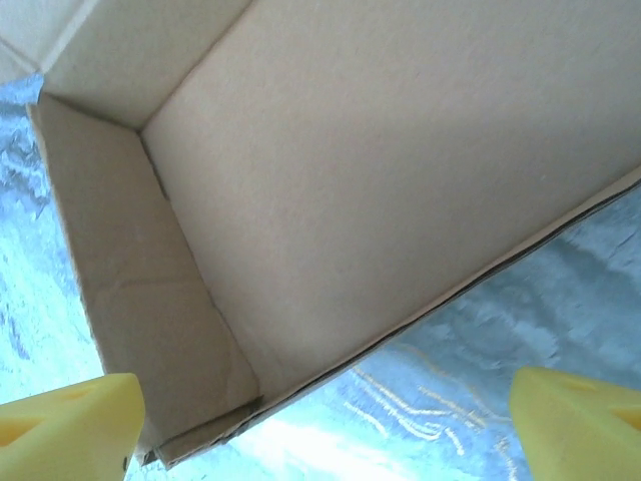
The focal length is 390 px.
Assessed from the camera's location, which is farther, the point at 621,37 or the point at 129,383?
the point at 621,37

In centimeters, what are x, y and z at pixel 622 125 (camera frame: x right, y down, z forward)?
(8.7, -3.3, 11.2)

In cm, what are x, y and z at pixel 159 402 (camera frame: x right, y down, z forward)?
(-5.3, 5.3, 12.7)

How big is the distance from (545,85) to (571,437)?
10.2 centimetres

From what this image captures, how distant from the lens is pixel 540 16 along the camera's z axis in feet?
0.412

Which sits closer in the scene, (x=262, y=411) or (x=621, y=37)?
(x=621, y=37)

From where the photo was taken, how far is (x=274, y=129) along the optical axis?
0.560 ft

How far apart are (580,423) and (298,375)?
101mm

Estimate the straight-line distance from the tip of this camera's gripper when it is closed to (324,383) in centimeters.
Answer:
5.6

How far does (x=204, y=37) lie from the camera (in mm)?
191

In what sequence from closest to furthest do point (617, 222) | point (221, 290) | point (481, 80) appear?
point (617, 222) → point (481, 80) → point (221, 290)

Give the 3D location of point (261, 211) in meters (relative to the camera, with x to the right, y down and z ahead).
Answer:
(-0.026, -0.013, 0.169)

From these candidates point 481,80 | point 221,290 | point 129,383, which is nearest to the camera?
point 129,383

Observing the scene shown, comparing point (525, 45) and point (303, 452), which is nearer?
point (525, 45)

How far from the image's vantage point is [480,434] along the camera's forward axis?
0.120 metres

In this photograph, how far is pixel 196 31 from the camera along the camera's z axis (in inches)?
7.34

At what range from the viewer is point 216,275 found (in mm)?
177

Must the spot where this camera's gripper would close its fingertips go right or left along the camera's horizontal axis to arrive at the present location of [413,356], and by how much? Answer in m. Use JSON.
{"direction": "right", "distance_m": 0.030}

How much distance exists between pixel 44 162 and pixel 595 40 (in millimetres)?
202

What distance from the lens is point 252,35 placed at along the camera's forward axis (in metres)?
0.183

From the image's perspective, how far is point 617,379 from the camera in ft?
0.349

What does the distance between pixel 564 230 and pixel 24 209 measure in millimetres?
312

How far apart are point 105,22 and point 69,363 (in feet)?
0.589

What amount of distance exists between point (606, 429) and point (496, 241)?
69 mm

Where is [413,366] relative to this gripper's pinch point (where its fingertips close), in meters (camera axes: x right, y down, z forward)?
(0.030, 0.007, 0.039)

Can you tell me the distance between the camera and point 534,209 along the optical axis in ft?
0.395

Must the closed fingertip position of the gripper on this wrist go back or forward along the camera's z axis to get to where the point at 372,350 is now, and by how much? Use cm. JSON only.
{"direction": "forward", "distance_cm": 4.5}
